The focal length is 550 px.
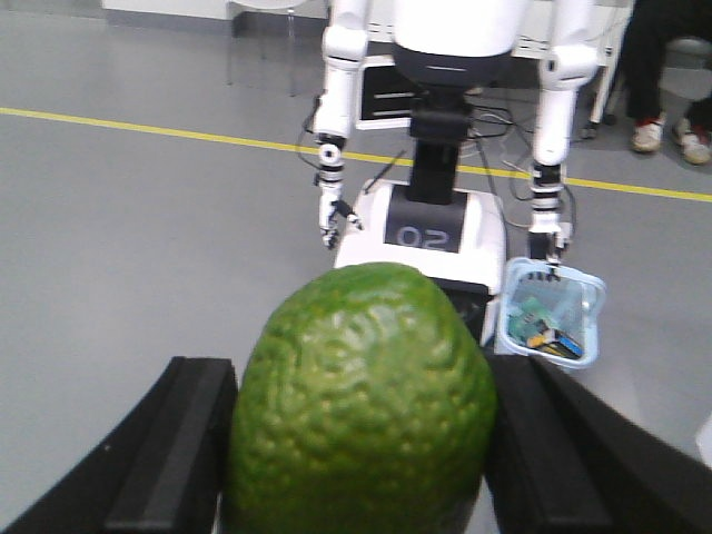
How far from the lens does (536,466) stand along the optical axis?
0.287ft

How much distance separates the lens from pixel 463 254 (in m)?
1.49

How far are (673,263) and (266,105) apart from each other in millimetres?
2164

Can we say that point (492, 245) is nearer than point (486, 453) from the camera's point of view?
No

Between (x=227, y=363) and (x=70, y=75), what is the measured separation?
397.3 cm

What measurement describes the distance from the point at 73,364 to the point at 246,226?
0.80 meters

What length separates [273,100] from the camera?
3.15 meters

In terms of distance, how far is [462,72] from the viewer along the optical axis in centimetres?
115.5

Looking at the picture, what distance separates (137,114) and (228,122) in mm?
524

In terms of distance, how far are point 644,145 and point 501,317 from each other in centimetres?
169.1

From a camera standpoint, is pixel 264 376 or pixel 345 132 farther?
pixel 345 132

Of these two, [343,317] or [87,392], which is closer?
[343,317]

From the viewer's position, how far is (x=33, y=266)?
77.11 inches

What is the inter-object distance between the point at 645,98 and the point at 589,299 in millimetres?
1667

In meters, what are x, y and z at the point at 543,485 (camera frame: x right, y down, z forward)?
(0.029, 0.036, 0.084)

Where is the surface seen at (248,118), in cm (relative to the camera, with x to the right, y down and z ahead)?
(-56.2, -69.7, 295.9)

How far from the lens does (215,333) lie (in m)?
1.70

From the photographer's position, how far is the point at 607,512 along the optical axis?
7.9 centimetres

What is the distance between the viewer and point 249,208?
2.26 metres

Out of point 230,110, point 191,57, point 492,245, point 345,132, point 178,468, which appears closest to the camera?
point 178,468

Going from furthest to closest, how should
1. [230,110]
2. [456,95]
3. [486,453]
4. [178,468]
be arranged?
1. [230,110]
2. [456,95]
3. [486,453]
4. [178,468]

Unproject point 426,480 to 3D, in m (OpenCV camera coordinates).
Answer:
(0.013, 0.041, 0.097)

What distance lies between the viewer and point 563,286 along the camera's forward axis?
1.44m
